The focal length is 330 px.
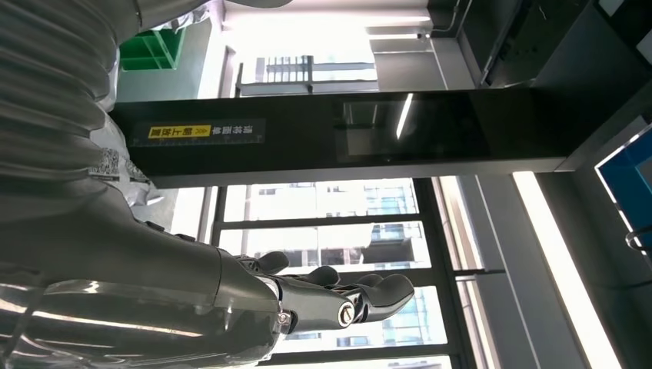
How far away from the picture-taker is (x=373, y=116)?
19.62 inches

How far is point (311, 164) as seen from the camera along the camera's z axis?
1.499ft

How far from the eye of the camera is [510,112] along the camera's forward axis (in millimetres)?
510

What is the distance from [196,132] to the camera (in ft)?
1.572

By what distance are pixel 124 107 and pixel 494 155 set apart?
0.556 meters

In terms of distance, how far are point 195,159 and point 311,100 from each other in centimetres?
19.1

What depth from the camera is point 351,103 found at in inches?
20.02

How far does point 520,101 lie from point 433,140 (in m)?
0.173

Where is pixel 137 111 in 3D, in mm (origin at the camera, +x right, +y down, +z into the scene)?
(-285, -118, 499)

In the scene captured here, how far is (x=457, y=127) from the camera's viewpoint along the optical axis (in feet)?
1.619

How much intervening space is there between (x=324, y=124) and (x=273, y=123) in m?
0.075

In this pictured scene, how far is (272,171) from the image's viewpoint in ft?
1.485

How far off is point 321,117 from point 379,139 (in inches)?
3.62

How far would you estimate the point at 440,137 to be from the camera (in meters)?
0.484

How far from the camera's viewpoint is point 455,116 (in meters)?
0.504

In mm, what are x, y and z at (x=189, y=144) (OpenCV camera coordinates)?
(-193, -64, 471)

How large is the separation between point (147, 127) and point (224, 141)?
12.1 centimetres

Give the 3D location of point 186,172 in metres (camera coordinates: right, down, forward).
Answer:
(-0.189, -0.022, 0.450)
